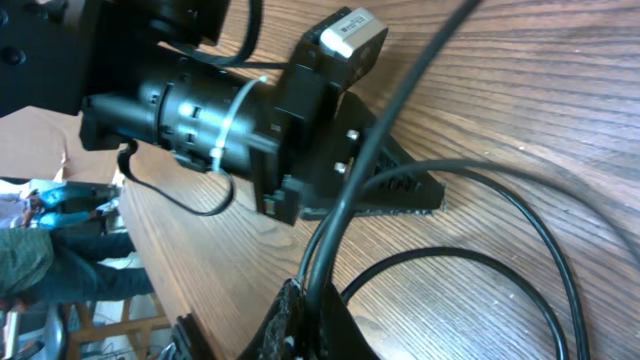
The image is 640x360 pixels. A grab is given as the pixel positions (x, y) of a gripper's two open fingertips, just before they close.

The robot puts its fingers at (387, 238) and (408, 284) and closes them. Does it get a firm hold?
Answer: No

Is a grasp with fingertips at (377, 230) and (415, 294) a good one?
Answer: No

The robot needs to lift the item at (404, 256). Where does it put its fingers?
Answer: [[361, 242], [392, 303]]

